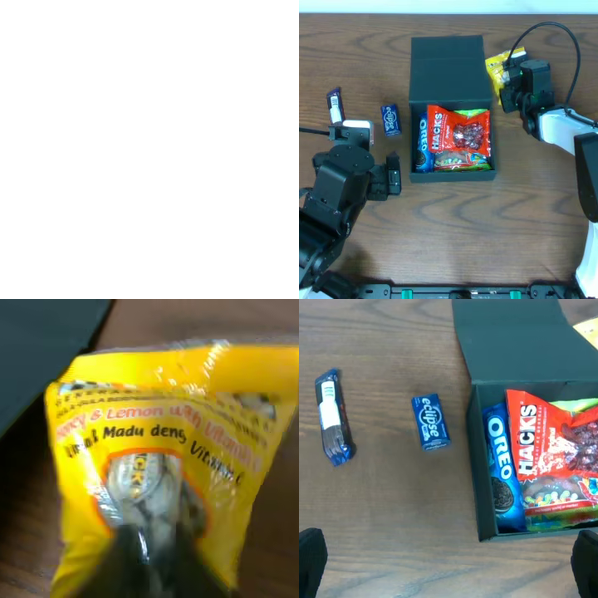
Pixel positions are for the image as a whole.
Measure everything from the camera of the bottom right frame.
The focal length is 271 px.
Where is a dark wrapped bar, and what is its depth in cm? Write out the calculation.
Location: (333, 428)
Opposite edges: (319, 420), (345, 415)
Span in pixels = sqrt((345 - 319)^2 + (420 - 415)^2) = 26 px
Actual span: about 3.4 cm
Depth = focal length * actual span / span in pixels = 271 * 3.4 / 26 = 35.4 cm
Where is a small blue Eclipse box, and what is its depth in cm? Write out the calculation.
Location: (431, 422)
Opposite edges: (424, 395), (437, 448)
Span in pixels = sqrt((437 - 424)^2 + (448 - 395)^2) = 55 px
Actual span: about 7.9 cm
Depth = focal length * actual span / span in pixels = 271 * 7.9 / 55 = 38.9 cm
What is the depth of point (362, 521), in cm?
33.7
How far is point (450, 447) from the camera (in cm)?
38.2
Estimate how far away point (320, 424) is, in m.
0.362
